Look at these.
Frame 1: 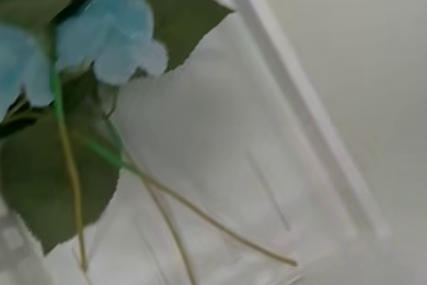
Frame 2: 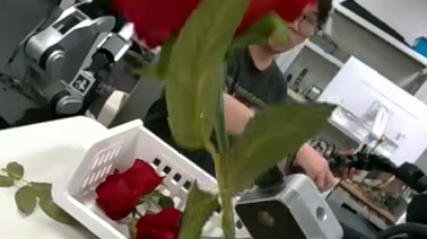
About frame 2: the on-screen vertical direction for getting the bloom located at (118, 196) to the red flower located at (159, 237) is down
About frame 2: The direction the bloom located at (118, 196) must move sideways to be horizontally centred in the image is right.
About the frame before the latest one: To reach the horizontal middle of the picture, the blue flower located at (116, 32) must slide right.
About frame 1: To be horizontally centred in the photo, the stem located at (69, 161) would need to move right.
